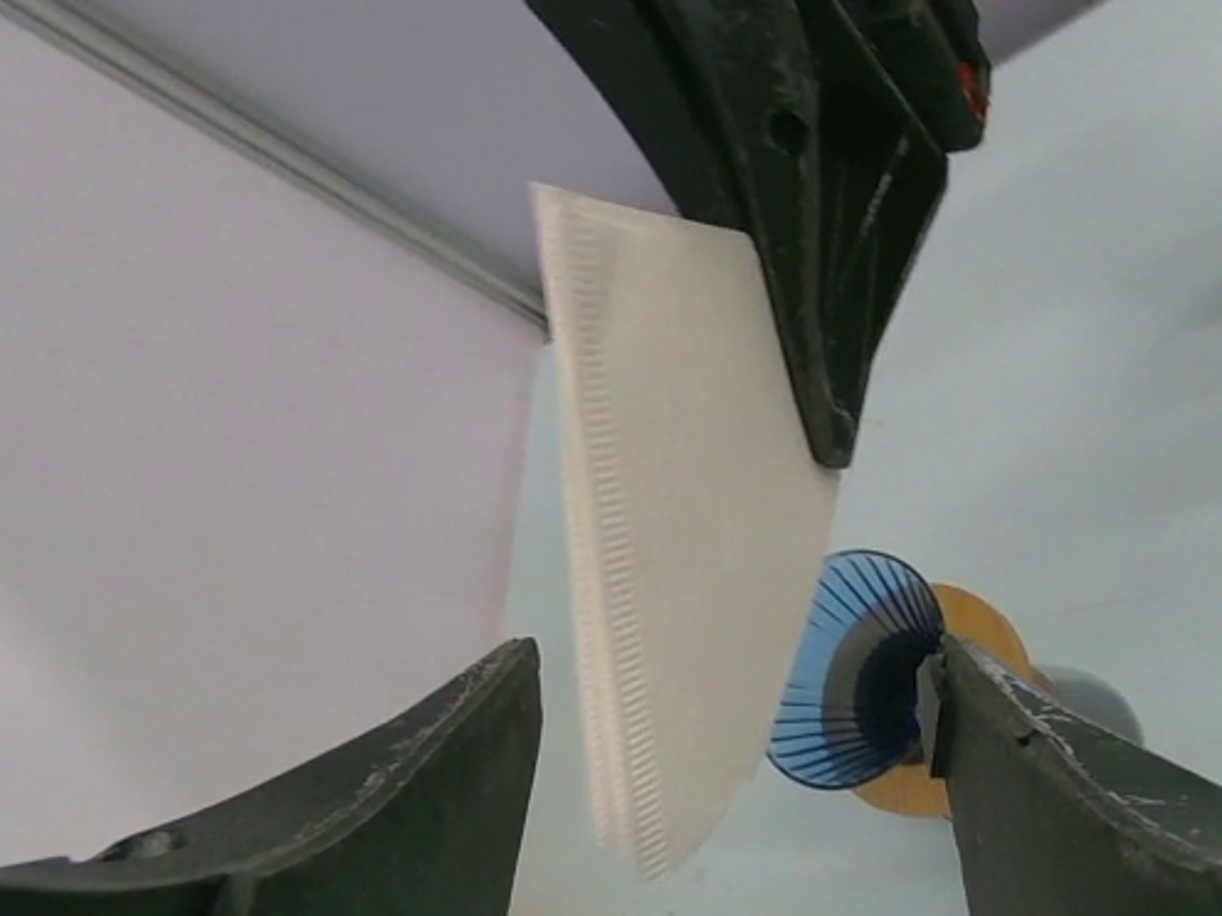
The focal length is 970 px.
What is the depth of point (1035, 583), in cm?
55.2
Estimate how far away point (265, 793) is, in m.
0.089
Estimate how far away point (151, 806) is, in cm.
66.8
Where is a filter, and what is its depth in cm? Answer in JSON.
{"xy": [847, 709], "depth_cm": 42.4}
